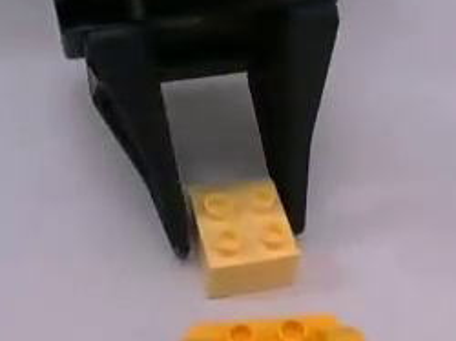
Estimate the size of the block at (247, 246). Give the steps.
Real size ≈ 3.9 cm
Edges: (238, 184), (255, 291)
Size in the image = √((255 - 238)² + (291 - 184)²) = 108 px
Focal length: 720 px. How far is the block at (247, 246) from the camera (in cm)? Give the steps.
Depth = focal length × real size / size in the image = 720 × 3.9 / 108 = 26.0 cm
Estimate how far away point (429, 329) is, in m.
0.254
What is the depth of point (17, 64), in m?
0.322
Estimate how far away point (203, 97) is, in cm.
32.0
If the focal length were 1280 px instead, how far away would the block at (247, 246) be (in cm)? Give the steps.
Depth = focal length × real size / size in the image = 1280 × 3.9 / 108 = 46.2 cm
